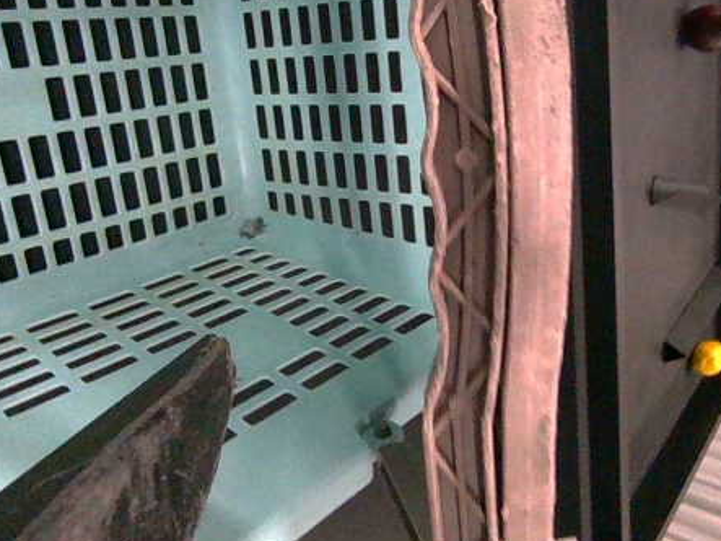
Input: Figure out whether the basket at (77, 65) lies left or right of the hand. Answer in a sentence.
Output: Relative to my fingers, the basket at (77, 65) is on my left.
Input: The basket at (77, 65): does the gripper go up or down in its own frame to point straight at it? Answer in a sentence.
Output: To aim directly at the basket at (77, 65), the end effector must shift, in its own frame, down.
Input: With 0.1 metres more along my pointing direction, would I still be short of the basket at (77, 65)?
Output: Yes.
